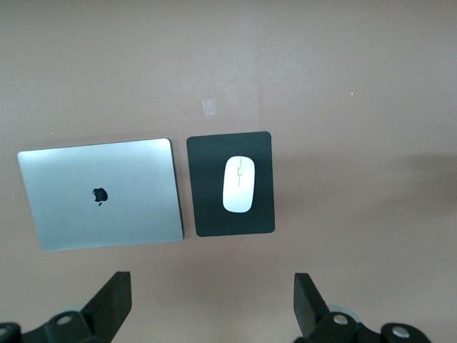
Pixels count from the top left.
**Question:** To put a marker next to the laptop on the side nearest the mouse, should it go on the right or left of the laptop in the photo?
**Answer:** right

**Question:** Which is less likely to get stuck when fed through a small hole, the laptop or the mouse?
**Answer:** the mouse

**Question:** If you wanted to hide one of these under the other, which would go underneath, the laptop or the mouse?
**Answer:** the mouse

**Question:** Which side of the laptop is the inner side, facing the mouse, in the image, right or left?
**Answer:** right

